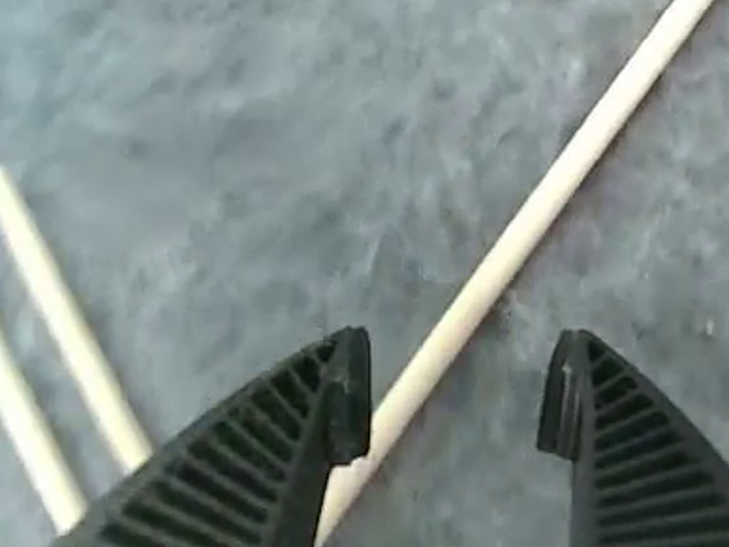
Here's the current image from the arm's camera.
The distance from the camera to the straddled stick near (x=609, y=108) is 0.147 m.
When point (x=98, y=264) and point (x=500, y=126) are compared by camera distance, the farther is point (x=98, y=264).
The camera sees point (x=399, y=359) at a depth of 0.159 m.
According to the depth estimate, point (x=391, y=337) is 0.160 m from the camera.
